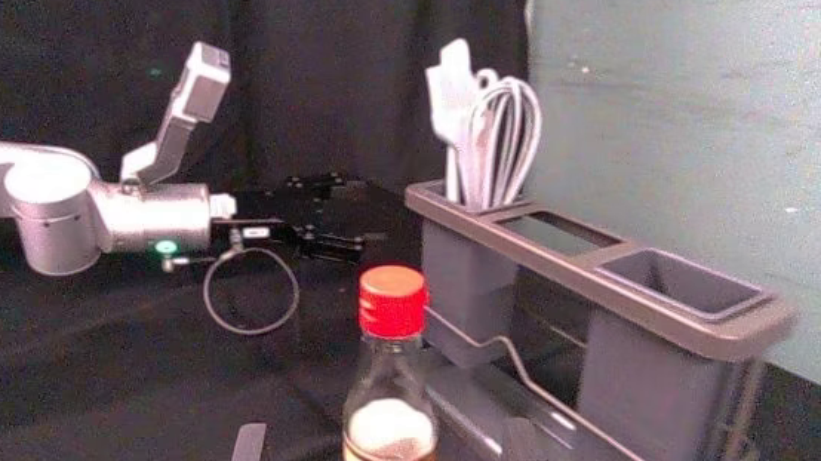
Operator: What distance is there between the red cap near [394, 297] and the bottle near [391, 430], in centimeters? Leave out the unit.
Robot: 6.3
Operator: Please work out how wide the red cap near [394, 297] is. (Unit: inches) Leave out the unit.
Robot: 1.1
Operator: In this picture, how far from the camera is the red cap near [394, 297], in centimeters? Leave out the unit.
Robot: 25.1
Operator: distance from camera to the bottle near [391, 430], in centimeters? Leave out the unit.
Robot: 26.2
